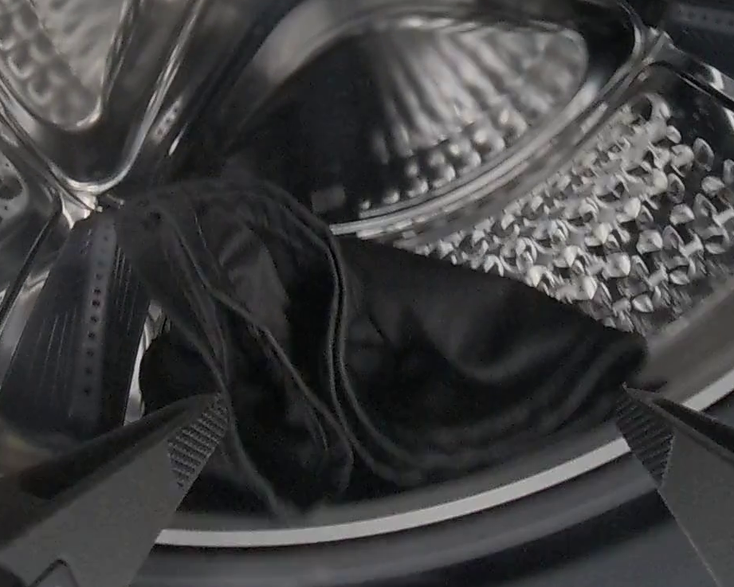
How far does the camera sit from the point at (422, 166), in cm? 30.3cm.
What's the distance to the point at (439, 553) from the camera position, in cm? It's about 12.2cm away.
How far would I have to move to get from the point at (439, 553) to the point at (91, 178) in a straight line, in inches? Roughly 11.7in in a straight line.
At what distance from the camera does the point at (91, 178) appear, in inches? 10.1in or so.
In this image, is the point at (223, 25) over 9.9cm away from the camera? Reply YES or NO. YES.
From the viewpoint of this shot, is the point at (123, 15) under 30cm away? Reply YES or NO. YES.
